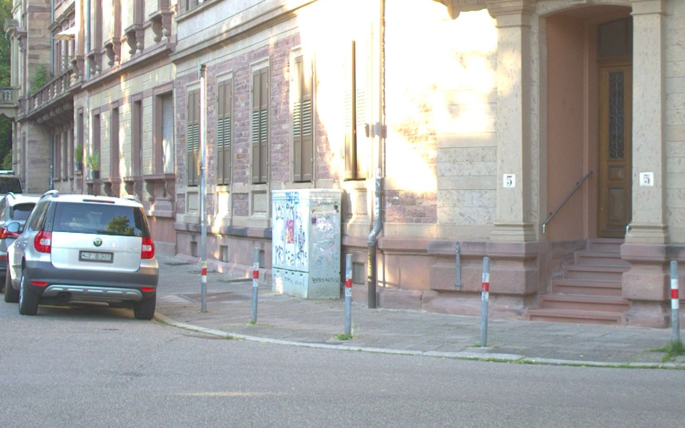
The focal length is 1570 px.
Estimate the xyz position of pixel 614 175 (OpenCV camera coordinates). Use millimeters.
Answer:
(3580, -502, 20767)

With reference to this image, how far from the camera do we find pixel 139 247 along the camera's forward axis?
67.2ft

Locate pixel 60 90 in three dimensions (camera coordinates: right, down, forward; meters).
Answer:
(-11.06, -4.80, 61.31)

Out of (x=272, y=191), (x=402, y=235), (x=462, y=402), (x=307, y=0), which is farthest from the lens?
(x=272, y=191)

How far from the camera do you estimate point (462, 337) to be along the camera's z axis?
54.1 ft

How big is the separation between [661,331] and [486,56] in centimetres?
505

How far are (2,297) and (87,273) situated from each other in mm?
1219

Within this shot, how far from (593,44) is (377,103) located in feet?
11.6

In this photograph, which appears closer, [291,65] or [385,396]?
[385,396]

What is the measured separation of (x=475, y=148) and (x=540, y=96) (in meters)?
1.20

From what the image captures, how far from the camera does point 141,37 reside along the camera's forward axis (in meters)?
41.5

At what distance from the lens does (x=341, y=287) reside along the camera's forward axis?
2200cm

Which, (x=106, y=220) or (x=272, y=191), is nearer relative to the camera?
(x=106, y=220)

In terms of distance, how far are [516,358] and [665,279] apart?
521 cm

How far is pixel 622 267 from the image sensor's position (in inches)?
770

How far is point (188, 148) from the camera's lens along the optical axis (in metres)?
35.2

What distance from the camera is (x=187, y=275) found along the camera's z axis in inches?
976

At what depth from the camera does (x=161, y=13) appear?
38.5 m

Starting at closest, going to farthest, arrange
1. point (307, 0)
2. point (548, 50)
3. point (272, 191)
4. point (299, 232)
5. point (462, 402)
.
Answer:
point (462, 402) → point (548, 50) → point (299, 232) → point (307, 0) → point (272, 191)

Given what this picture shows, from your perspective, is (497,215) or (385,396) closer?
(385,396)

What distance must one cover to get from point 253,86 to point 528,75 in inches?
416

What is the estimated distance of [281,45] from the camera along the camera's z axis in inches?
1081

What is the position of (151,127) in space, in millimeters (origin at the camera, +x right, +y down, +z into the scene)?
(-4907, -2232, 40315)
